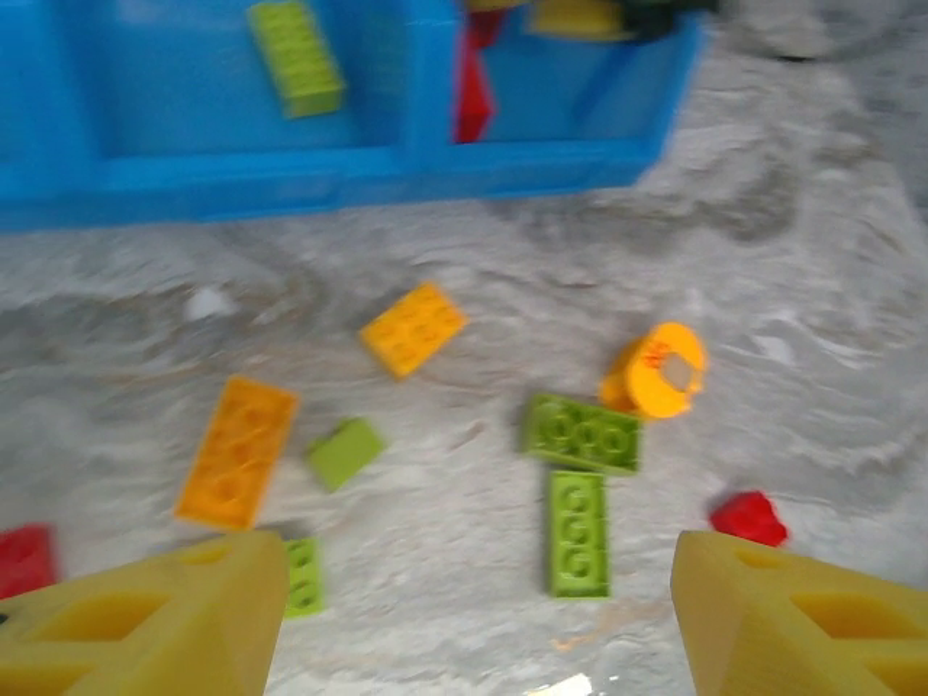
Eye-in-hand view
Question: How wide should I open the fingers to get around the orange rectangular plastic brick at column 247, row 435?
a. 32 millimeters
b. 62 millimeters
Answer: a

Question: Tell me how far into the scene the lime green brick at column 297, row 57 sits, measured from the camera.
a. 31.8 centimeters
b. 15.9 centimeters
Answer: a

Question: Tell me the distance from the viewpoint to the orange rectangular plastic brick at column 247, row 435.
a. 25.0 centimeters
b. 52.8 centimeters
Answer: a

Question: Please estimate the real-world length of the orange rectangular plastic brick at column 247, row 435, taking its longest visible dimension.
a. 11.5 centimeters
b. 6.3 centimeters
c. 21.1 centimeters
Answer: b

